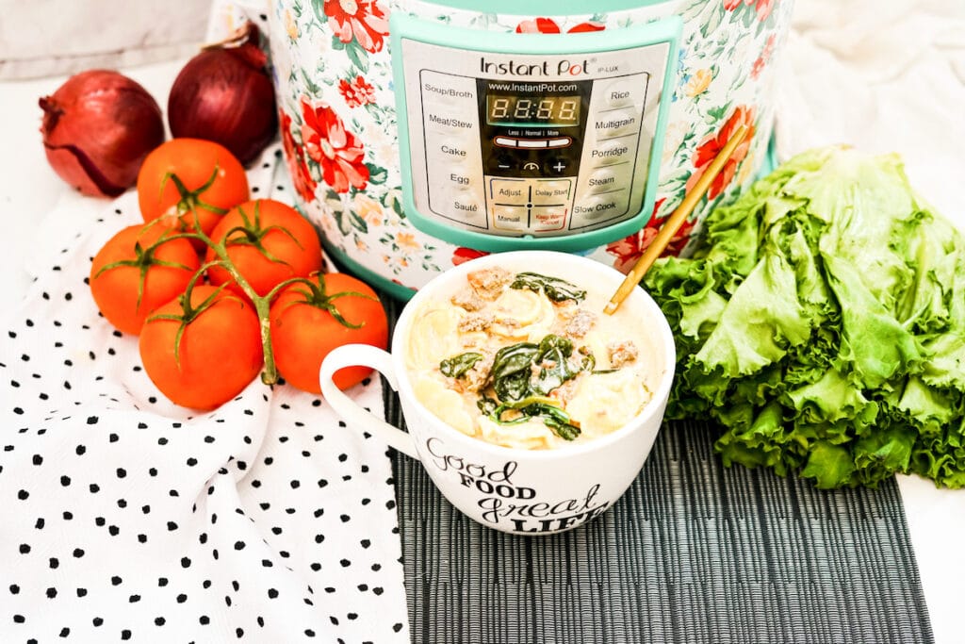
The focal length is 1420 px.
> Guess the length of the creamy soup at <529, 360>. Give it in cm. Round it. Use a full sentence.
Taking its longest dimension, the creamy soup at <529, 360> measures about 12 cm.
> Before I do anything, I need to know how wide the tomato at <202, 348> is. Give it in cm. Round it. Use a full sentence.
The physical width of the tomato at <202, 348> comes out to 6 cm.
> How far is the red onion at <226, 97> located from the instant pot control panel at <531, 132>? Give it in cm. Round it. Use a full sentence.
The estimated distance from the instant pot control panel at <531, 132> to the red onion at <226, 97> is 26 cm.
